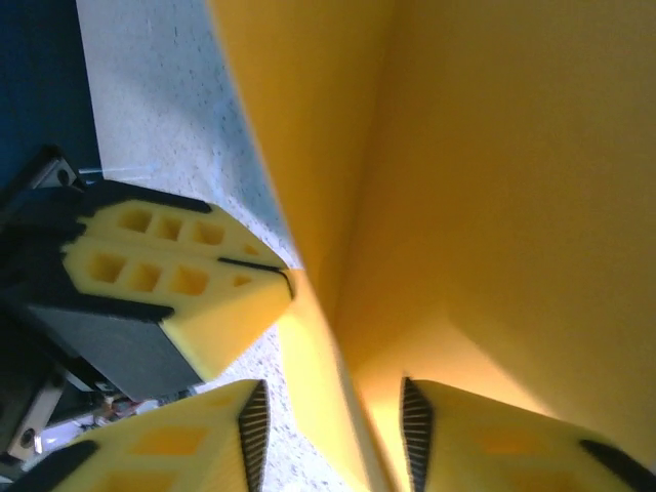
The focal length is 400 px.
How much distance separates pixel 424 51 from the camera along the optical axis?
0.10m

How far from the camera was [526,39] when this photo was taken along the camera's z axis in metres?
0.08

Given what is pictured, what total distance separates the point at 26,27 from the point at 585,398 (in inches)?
28.35

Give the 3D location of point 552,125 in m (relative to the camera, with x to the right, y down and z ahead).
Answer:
(0.044, -0.024, 0.078)

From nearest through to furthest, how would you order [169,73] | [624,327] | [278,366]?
[624,327] → [278,366] → [169,73]

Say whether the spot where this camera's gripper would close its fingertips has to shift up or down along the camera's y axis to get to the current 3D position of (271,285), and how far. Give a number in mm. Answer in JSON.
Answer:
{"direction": "up", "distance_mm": 24}

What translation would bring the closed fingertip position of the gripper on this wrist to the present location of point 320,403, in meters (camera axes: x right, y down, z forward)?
(-0.005, 0.033, 0.084)

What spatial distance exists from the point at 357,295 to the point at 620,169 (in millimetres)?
88

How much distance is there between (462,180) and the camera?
0.10 meters

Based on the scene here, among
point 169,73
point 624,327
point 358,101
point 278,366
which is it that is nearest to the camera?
point 624,327

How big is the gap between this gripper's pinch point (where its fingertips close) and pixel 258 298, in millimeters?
41

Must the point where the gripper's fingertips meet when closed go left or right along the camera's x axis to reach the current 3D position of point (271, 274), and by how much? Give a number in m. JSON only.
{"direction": "left", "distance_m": 0.019}

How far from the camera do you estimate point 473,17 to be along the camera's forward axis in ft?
0.29

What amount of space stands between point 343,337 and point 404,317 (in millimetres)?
36

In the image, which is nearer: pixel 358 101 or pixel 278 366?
pixel 358 101

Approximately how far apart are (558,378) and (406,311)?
0.05m

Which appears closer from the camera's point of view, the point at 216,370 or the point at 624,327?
the point at 624,327

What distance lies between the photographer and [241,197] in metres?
0.20

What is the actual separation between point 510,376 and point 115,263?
0.11 metres

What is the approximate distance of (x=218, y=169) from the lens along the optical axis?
0.22 m

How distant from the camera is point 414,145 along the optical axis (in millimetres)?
107

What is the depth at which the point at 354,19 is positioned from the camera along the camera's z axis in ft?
0.36

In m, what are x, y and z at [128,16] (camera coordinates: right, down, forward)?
(-0.159, -0.185, 0.315)

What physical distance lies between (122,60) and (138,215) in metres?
0.31

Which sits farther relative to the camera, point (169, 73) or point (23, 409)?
point (169, 73)

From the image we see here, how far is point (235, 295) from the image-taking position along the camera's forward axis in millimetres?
116

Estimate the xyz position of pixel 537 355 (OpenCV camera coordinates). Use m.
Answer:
(0.047, 0.024, 0.090)
